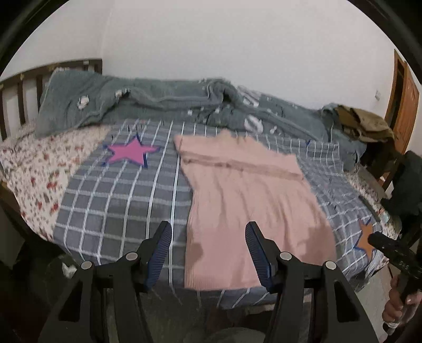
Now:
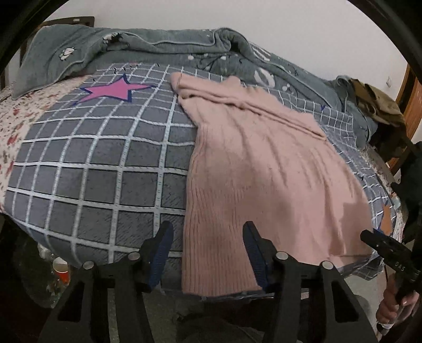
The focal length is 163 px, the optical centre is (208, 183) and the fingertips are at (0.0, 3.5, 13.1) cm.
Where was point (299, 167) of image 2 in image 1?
[263, 213]
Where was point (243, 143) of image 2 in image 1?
[223, 201]
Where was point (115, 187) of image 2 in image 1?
[145, 231]
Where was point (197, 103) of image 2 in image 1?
[193, 169]
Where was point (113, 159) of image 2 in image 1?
[142, 213]
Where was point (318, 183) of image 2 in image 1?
[279, 224]
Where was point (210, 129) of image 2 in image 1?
[201, 193]
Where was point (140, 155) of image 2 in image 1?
[159, 212]
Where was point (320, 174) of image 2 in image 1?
[282, 216]
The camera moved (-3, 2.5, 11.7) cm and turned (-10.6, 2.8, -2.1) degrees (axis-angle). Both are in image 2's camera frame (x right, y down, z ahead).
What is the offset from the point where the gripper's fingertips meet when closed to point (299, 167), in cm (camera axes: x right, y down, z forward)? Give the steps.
Same point in image 1: (263, 213)
Lens distortion: too large to triangulate
Depth by eye ~ 19.3 cm
Right of the camera ~ 12.2 cm
Down from the camera ~ -2.1 cm
From the fingertips = (right, down, depth) - fingertips = (12.2, -2.1, 19.3) - (0.0, 3.5, 13.1) = (12.2, -5.6, 6.2) cm
Between the fingers? no
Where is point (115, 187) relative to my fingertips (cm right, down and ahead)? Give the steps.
Same point in image 1: (145, 231)
Lens distortion: too large to triangulate
Depth by eye ~ 13.9 cm
Right of the camera ~ -9.0 cm
Down from the camera ~ 0.4 cm
From the fingertips = (right, down, depth) - fingertips = (-9.0, 0.4, 13.9) - (0.0, 3.5, 13.1) = (-9.0, -3.1, 0.8) cm
Between the fingers? no
